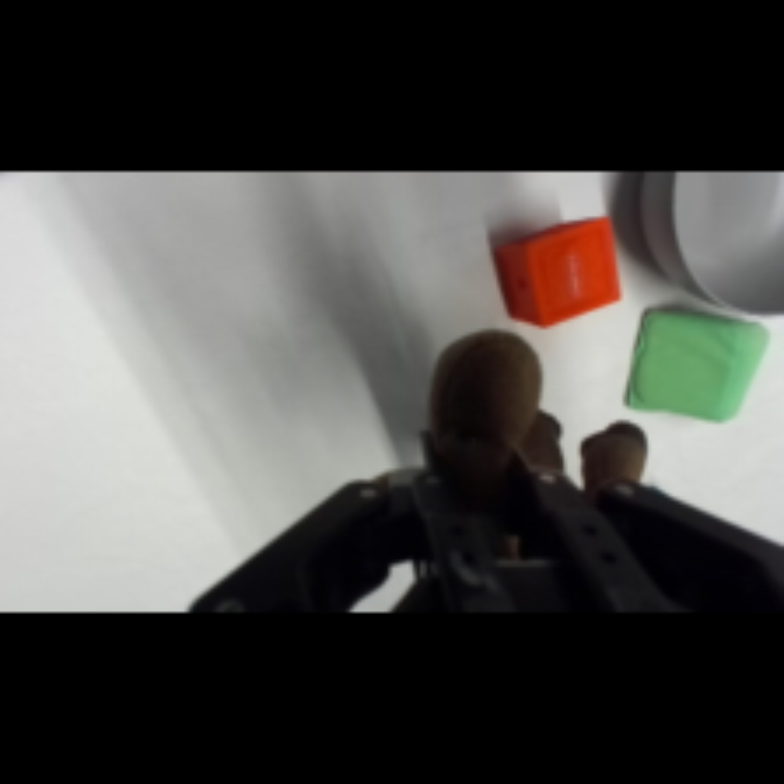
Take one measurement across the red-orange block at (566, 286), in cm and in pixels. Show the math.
True span ≈ 5.6 cm
Opposite edges: (549, 233), (576, 316)
Apparent span = √((576 - 549)² + (316 - 233)²) = 87 px
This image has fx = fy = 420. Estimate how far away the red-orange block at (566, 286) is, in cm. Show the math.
Distance from the camera = focal length · true span / apparent span = 420 · 5.6 / 87 = 27.0 cm
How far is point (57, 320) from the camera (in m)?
0.281
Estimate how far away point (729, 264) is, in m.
0.319
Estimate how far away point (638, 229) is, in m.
0.315
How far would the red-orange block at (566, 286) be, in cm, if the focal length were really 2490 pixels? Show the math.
Distance from the camera = focal length · true span / apparent span = 2490 · 5.6 / 87 = 160.3 cm
